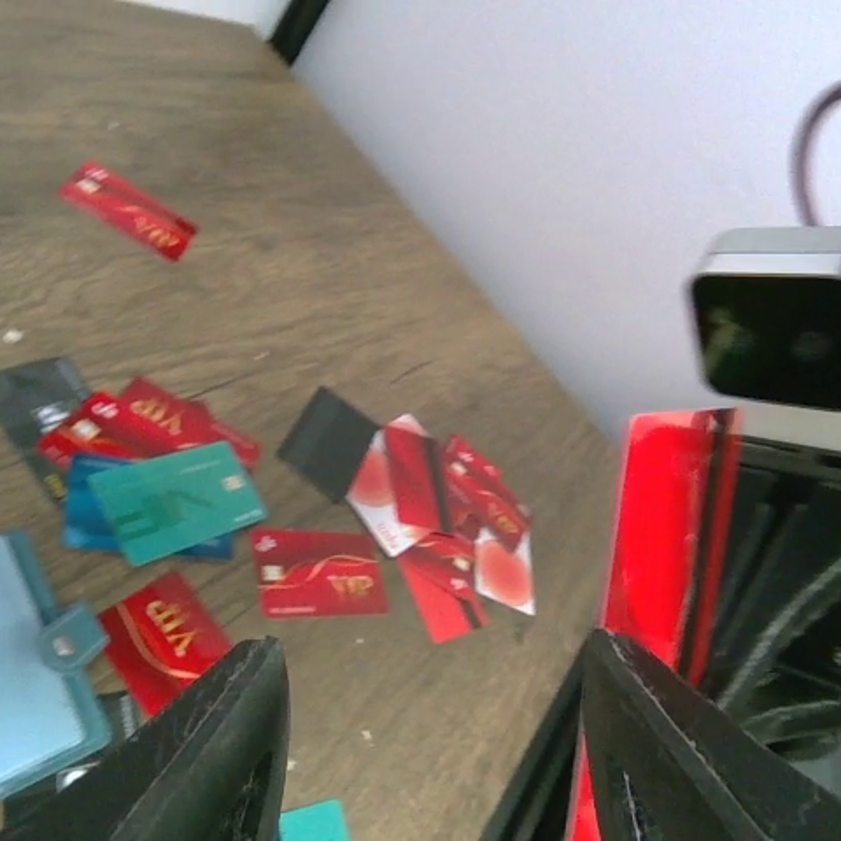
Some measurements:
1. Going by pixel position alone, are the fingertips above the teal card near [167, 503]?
No
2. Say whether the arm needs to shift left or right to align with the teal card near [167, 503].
Left
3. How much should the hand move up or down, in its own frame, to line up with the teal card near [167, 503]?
Down: 0.120 meters
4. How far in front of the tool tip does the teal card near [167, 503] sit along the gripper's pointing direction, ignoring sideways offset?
0.244 meters
